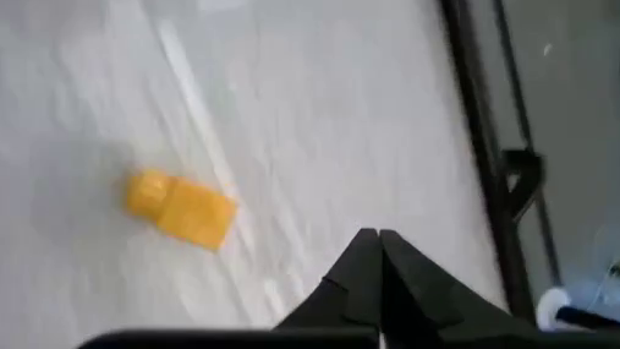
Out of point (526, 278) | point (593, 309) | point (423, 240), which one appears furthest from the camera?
point (593, 309)

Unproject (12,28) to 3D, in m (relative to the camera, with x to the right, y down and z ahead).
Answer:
(-0.156, -0.077, 0.221)

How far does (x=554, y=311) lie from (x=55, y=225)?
210.8 centimetres

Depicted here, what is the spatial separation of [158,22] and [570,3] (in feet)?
7.319

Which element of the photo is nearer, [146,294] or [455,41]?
[146,294]

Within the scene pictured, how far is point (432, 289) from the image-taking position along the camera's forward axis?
0.067m

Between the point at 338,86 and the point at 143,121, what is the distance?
0.464 feet

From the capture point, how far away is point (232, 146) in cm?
27.3

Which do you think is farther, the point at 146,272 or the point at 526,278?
the point at 526,278

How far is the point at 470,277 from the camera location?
37.6 centimetres

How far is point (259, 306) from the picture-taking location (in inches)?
11.12

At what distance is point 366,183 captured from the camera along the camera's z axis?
12.65 inches

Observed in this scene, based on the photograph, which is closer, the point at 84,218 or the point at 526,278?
the point at 84,218

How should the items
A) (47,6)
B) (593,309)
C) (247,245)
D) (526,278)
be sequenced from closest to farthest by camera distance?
(47,6) < (247,245) < (526,278) < (593,309)

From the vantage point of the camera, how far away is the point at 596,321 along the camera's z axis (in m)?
1.674

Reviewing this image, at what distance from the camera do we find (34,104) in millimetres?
225

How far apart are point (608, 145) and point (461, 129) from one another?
222.0 centimetres

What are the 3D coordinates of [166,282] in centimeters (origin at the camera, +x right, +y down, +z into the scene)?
(-9.0, 6.8, 25.6)

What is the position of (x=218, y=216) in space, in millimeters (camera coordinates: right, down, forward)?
(-53, 24, 236)

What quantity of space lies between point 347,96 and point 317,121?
0.114 feet

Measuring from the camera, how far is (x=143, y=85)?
0.816 ft

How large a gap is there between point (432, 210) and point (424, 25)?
0.165 m

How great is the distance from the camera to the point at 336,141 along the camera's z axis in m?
0.309
